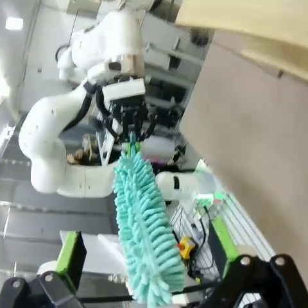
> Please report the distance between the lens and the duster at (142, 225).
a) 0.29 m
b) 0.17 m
a
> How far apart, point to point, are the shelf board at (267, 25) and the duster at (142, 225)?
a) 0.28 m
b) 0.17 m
a
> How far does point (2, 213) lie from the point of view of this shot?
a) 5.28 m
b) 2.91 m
b
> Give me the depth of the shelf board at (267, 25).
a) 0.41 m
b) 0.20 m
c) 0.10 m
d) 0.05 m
b
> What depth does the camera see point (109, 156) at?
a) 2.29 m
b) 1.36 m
a
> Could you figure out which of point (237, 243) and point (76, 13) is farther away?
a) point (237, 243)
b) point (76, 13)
b
